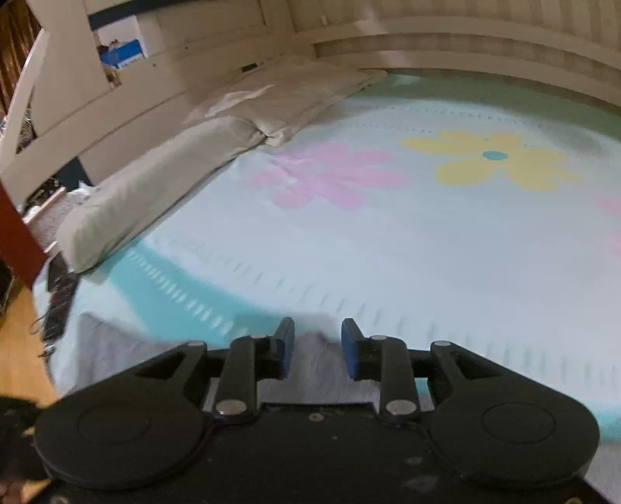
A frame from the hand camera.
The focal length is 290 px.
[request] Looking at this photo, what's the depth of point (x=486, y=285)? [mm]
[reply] 268 mm
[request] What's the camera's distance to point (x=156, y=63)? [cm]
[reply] 65.5 cm
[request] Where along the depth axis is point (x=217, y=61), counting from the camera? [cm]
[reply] 82.1 cm
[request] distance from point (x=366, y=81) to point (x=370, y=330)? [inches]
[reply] 40.0 in
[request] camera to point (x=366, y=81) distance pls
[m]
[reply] 0.950 m
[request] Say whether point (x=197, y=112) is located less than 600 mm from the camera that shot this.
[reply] no
